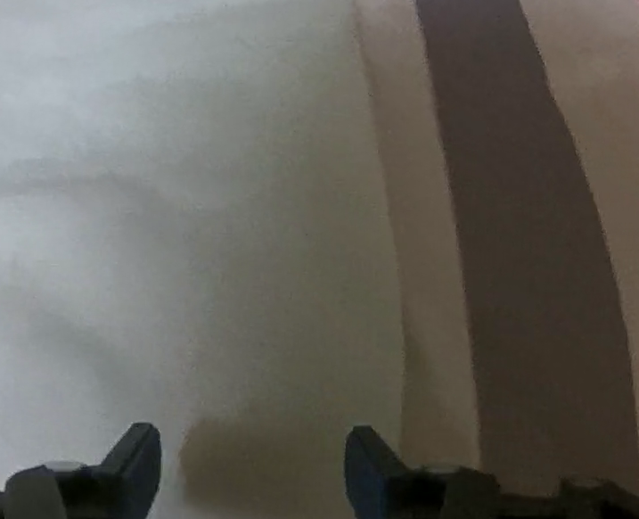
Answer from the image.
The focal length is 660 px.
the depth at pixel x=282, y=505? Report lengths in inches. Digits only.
6.6
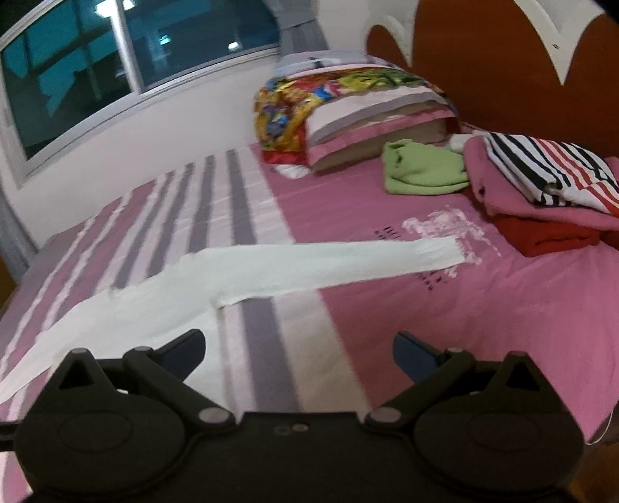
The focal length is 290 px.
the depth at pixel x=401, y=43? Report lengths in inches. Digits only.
36.0
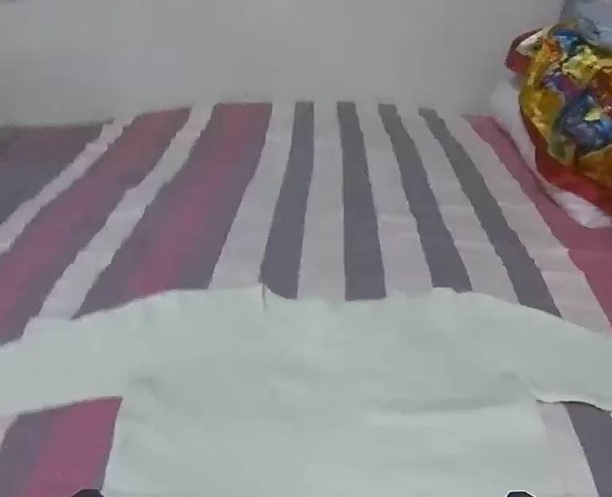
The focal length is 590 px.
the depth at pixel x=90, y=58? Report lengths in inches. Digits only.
56.4
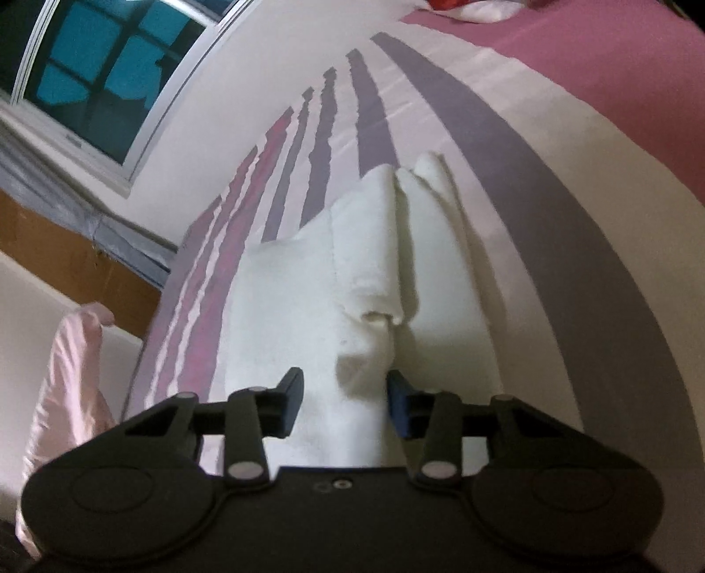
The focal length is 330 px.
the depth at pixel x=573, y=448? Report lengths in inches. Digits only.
2.2
